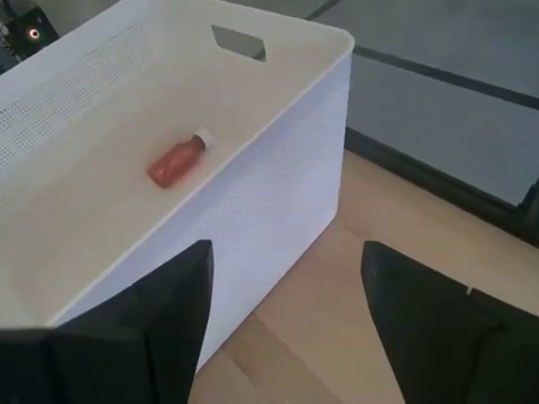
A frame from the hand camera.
Assuming the fingertips can cover 35 cm in a straight line, is the white cap at (203, 134) too far for them to reach? Write 1 for yes and 0 for no. 1
To be centred horizontally in the shot, must the small orange vial at (171, 166) move to the right or to the left? right
Can you tell me whether moving the gripper 20 cm forward would bring its fingertips beyond the small orange vial at (171, 166)? Write 1 for yes and 0 for no. 0
